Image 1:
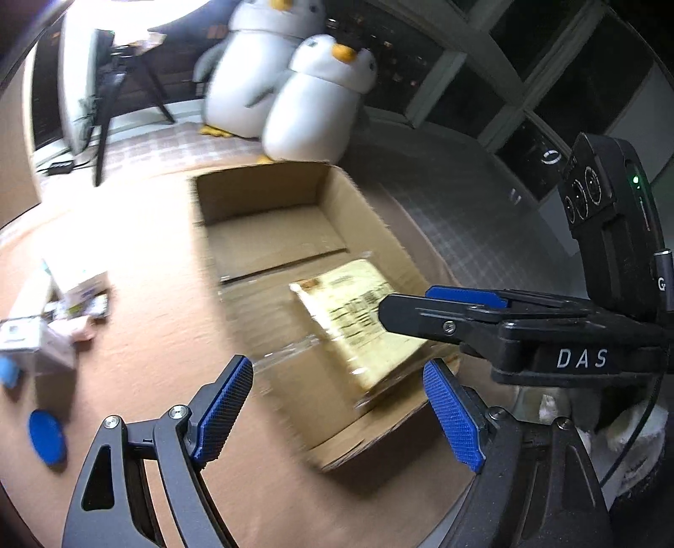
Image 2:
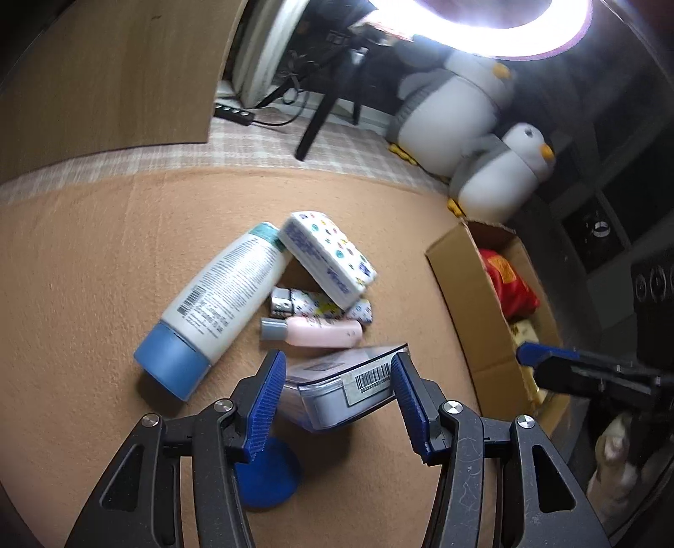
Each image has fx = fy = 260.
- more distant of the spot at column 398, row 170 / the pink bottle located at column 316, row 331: spot at column 398, row 170
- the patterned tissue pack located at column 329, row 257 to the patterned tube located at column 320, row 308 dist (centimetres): 4.0
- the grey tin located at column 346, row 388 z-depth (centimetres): 10.8
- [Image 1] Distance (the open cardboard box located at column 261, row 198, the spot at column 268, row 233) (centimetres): 4.4
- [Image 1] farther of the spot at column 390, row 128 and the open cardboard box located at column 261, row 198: spot at column 390, row 128
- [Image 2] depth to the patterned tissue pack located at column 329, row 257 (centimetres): 17.2
